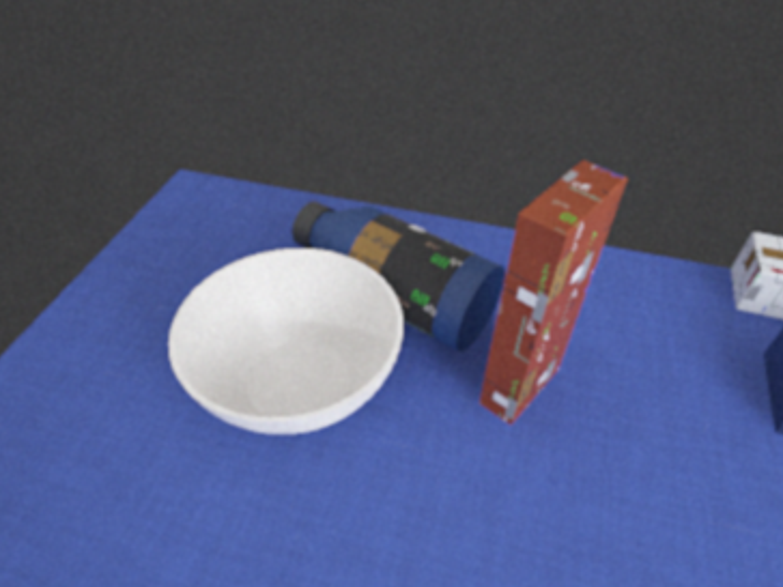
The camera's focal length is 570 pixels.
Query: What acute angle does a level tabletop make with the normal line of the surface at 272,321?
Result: approximately 39 deg
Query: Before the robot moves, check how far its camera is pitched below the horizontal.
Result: approximately 45 deg
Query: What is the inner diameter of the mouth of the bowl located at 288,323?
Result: approximately 10.6 centimeters
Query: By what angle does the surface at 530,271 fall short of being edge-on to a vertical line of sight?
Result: approximately 0 deg
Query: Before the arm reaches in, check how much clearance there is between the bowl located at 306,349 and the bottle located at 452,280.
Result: approximately 0.5 centimeters
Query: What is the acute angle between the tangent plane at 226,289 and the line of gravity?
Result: approximately 18 deg
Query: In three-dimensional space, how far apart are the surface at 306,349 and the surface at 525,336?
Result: approximately 13.2 centimeters
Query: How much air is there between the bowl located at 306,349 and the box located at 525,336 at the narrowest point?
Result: approximately 4.2 centimeters
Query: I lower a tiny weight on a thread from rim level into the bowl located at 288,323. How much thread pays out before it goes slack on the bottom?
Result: approximately 4.5 centimeters
